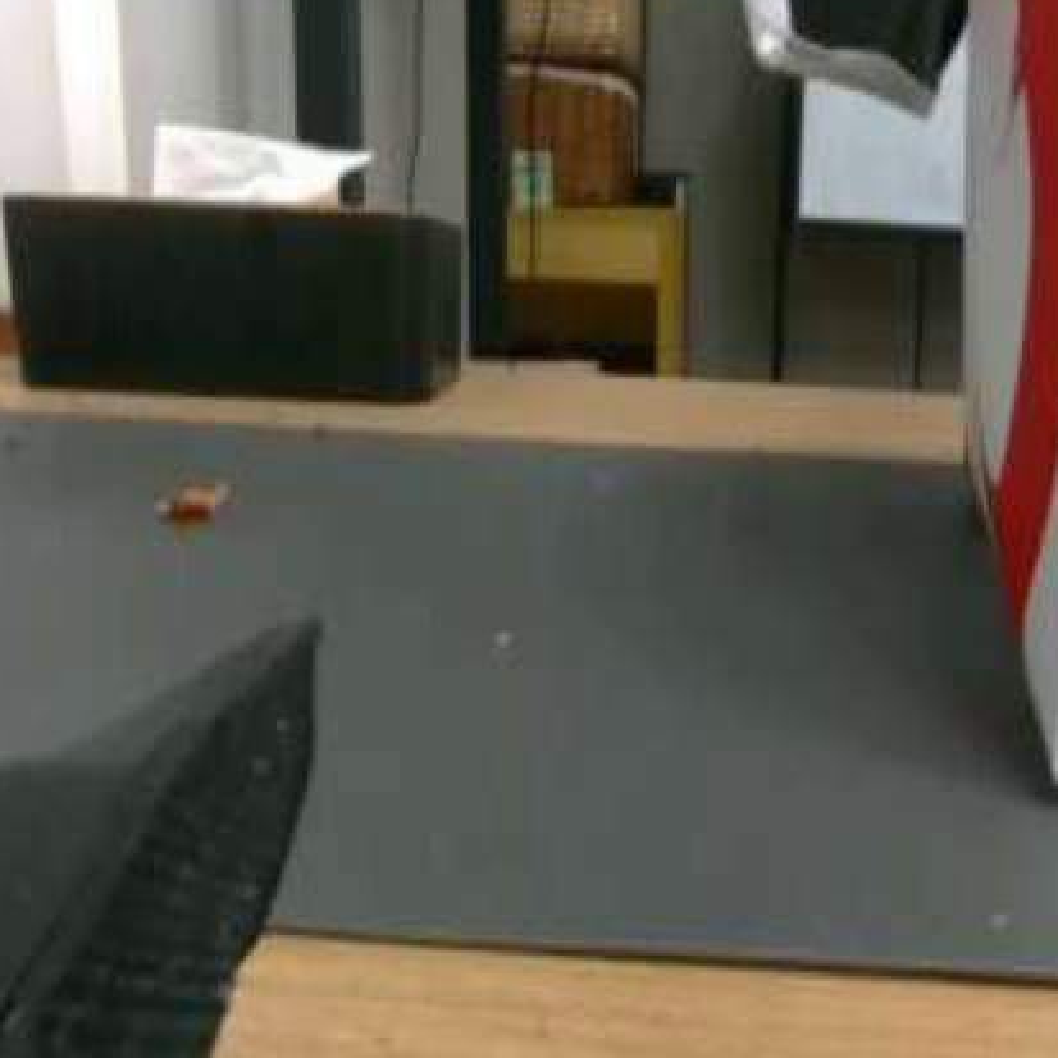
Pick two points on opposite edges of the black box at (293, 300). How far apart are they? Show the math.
Real size ≈ 24.6 cm
Edges: (10, 288), (460, 308)
Apparent size = √((460 - 10)² + (308 - 288)²) = 450 px
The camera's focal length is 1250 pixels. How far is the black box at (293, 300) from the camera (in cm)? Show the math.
Depth = focal length · real size / apparent size = 1250 · 24.6 / 450 = 68.3 cm
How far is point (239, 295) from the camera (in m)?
0.704
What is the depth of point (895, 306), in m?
2.787
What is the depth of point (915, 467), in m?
0.609
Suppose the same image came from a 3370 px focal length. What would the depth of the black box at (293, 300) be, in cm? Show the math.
Depth = focal length · real size / apparent size = 3370 · 24.6 / 450 = 184.2 cm
